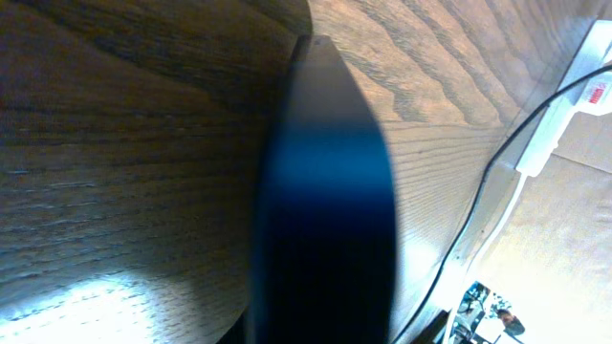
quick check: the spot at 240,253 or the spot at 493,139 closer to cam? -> the spot at 240,253
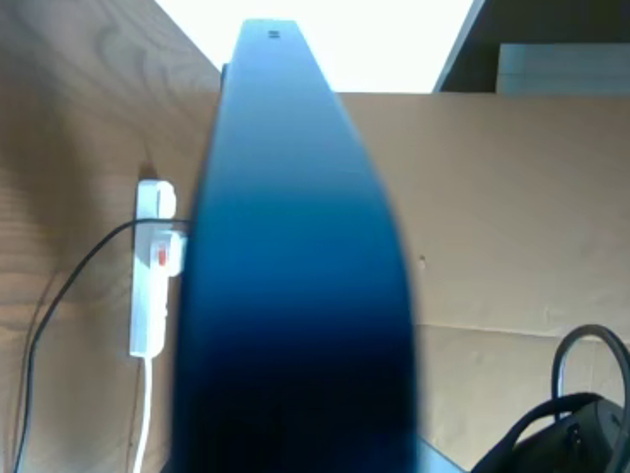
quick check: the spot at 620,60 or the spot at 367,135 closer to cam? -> the spot at 367,135
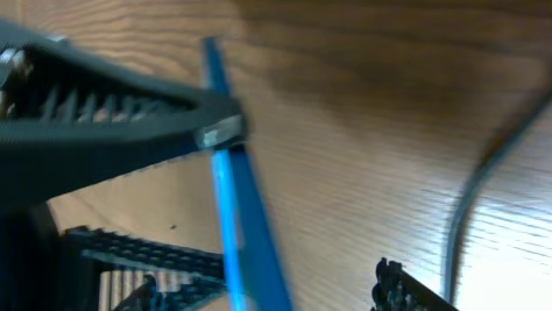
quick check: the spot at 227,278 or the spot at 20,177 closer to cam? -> the spot at 20,177
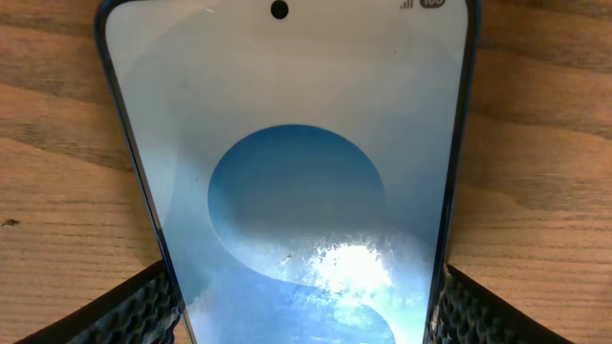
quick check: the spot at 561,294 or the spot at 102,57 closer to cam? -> the spot at 102,57
